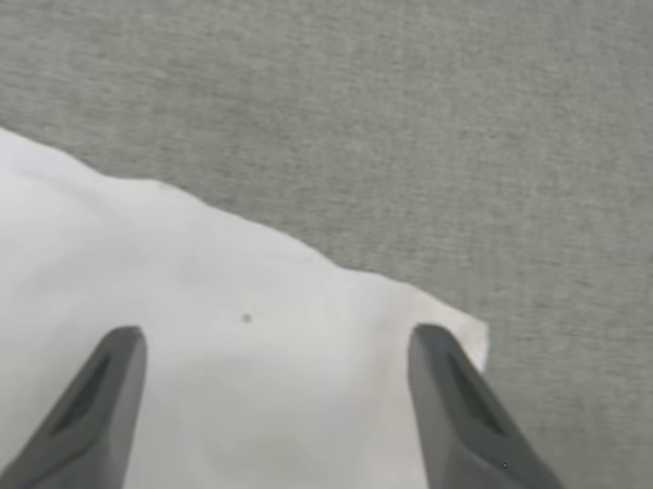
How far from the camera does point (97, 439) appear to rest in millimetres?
78

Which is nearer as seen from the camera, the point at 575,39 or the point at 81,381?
the point at 81,381

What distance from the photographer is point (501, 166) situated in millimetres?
168

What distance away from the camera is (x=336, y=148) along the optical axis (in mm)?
157

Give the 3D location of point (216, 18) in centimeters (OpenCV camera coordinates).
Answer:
(-2.8, -5.7, 16.1)

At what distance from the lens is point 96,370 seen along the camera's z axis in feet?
0.295

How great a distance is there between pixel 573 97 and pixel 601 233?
40 mm

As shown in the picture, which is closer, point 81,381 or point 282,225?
point 81,381

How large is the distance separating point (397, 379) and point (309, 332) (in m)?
0.021

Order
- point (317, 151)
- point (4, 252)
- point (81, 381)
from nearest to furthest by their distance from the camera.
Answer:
point (81, 381)
point (4, 252)
point (317, 151)

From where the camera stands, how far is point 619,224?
173mm

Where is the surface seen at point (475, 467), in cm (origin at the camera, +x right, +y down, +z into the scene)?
(1.8, 2.7, 8.2)

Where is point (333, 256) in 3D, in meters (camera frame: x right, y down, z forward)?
(0.001, 0.003, 0.147)

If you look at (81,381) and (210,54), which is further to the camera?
(210,54)

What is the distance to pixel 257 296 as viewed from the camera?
13.6 centimetres

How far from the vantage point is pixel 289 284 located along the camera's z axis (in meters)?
0.138

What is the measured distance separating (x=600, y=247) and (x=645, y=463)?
5.1 centimetres

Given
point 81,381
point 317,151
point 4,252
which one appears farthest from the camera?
point 317,151

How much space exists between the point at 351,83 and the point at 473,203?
43mm

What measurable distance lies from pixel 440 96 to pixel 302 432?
0.303 ft

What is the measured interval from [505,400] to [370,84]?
8.2 centimetres

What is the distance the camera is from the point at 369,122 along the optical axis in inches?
6.38

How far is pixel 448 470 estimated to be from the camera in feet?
0.284
